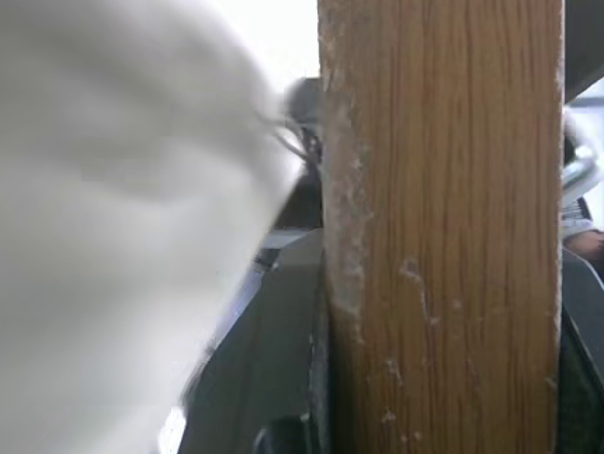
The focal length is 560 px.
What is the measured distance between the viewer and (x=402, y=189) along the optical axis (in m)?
0.060

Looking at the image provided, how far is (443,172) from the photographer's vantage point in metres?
0.059

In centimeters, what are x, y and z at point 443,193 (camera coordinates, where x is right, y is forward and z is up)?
(1.5, 5.9, 0.4)

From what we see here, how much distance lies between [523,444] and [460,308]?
1.7 cm

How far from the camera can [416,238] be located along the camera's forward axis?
0.196ft

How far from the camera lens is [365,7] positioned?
0.194 ft

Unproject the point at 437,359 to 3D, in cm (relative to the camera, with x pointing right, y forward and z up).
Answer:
(1.5, 6.0, -1.5)

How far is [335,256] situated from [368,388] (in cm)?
1.5

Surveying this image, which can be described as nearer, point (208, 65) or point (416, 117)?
point (416, 117)

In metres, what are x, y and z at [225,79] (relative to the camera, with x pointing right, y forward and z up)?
(-0.032, 0.238, 0.063)

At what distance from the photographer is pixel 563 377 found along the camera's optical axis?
0.059 metres

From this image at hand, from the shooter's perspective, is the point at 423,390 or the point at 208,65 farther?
the point at 208,65

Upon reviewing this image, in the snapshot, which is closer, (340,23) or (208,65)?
(340,23)

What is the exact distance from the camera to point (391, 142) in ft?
0.196

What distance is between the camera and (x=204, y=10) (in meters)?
0.217

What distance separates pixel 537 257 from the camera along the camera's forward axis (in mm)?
58

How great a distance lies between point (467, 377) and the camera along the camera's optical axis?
0.197ft

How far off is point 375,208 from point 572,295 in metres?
0.027
